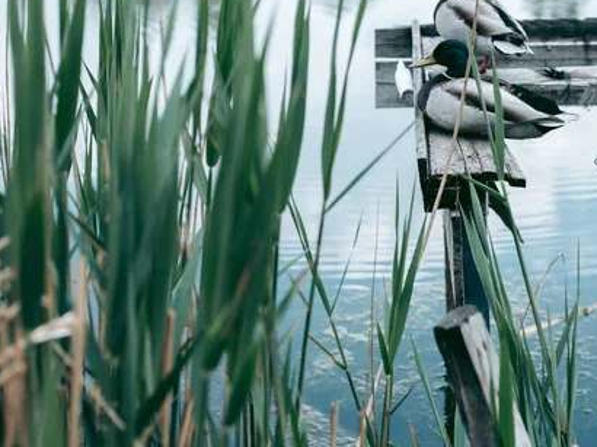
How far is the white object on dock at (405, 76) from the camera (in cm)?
349.0
